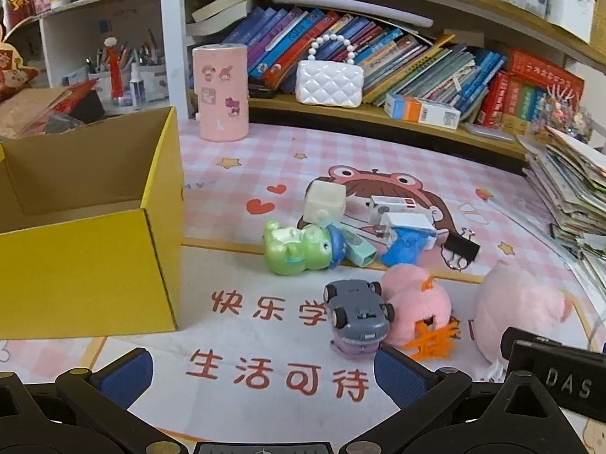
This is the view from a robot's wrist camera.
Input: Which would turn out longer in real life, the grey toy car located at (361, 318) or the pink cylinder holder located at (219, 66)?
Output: pink cylinder holder
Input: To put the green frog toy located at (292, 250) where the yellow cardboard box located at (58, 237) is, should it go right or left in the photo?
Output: left
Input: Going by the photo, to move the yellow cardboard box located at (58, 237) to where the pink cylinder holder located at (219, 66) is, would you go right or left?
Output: right
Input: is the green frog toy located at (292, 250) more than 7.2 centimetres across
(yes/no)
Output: no
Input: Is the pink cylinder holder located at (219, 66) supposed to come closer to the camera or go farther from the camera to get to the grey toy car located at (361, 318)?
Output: closer
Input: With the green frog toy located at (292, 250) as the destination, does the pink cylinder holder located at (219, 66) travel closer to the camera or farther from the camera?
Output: closer
